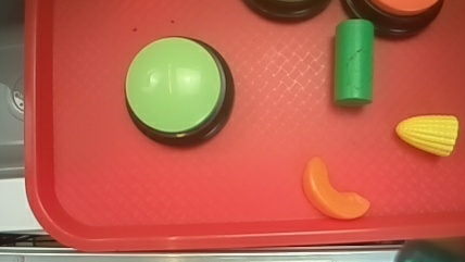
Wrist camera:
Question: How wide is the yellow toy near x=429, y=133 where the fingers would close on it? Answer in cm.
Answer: 2.9 centimeters

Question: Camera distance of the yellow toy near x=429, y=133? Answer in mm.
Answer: 272 millimeters

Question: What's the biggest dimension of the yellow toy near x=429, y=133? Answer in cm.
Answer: 4.4 centimeters

